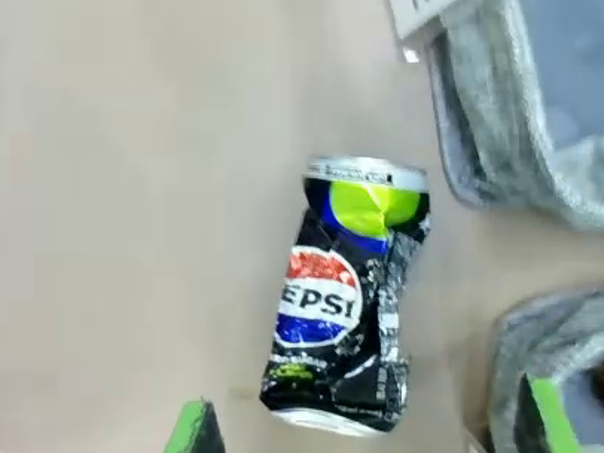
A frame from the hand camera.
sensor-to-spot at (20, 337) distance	30.2 cm
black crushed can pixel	(345, 294)
